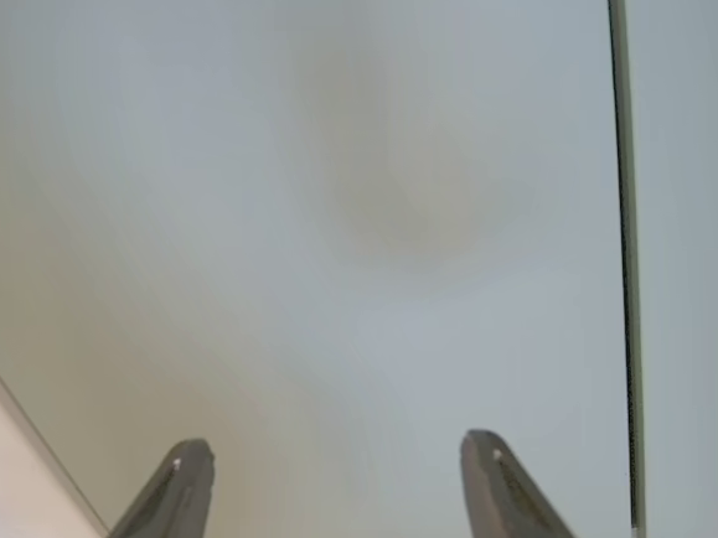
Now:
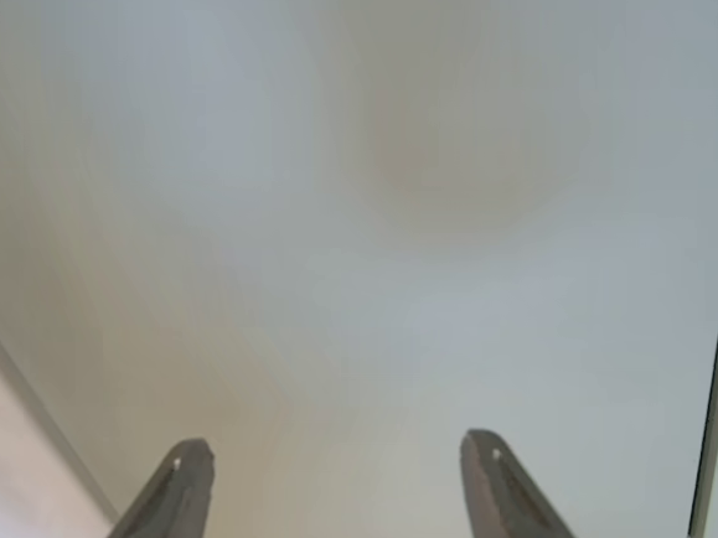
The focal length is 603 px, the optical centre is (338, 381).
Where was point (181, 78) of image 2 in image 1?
[157, 157]
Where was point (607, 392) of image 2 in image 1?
[539, 396]
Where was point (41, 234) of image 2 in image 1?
[43, 291]
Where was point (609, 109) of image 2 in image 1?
[506, 161]
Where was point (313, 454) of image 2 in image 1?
[289, 470]
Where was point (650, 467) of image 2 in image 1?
[588, 462]
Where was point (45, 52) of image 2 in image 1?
[45, 143]
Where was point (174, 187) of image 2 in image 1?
[155, 245]
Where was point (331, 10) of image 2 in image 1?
[275, 99]
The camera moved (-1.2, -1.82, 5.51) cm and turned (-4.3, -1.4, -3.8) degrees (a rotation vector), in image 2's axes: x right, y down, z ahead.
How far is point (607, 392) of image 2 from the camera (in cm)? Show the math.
Same point in image 1: (539, 396)
Lens distortion: small
With the camera's turn undone = (539, 396) rotated by (4.3, 1.4, 3.8) degrees = (556, 365)
Disparity in x = 556 − 607 = -51 px
Pixels from centre = 556 − 338 = 218 px
Depth = (focal length × move right − pixels from centre × move ahead) / disparity = (603 × (-1.2) − 218 × 5.51) / (-51) = (-723.6 − 1201.18) / (-51) = -1924.78 / (-51) = 37.7 cm
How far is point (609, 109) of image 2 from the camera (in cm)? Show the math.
Same point in image 1: (506, 161)
Lens distortion: small
With the camera's turn undone = (506, 161) rotated by (4.3, 1.4, 3.8) degrees = (544, 119)
Disparity in x = 544 − 609 = -65 px
Pixels from centre = 544 − 338 = 206 px
Depth = (focal length × move right − pixels from centre × move ahead) / disparity = (603 × (-1.2) − 206 × 5.51) / (-65) = (-723.6 − 1135.06) / (-65) = -1858.66 / (-65) = 28.6 cm
